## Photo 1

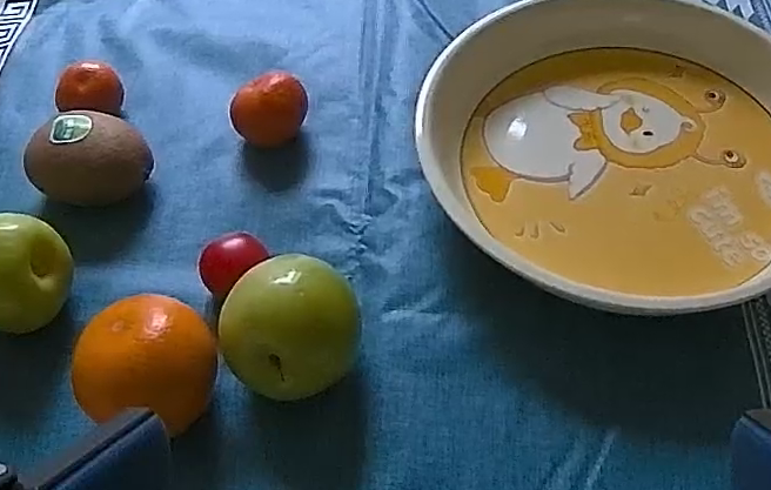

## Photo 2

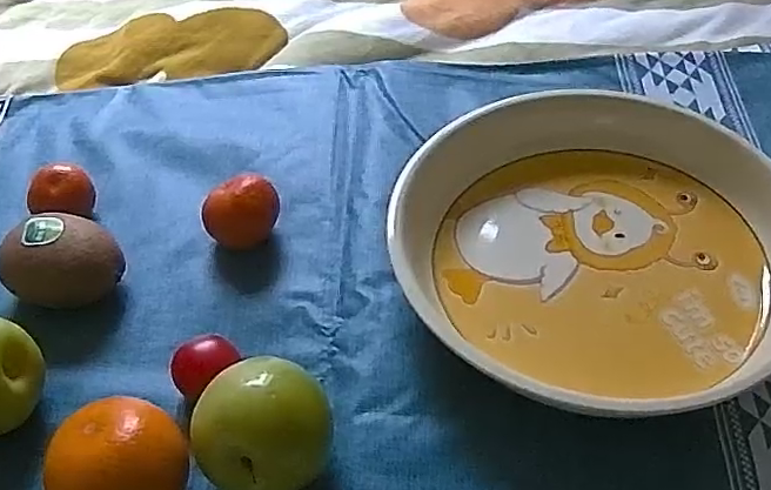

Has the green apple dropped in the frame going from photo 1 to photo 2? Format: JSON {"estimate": "yes"}
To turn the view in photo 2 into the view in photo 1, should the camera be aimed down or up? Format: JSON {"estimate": "down"}
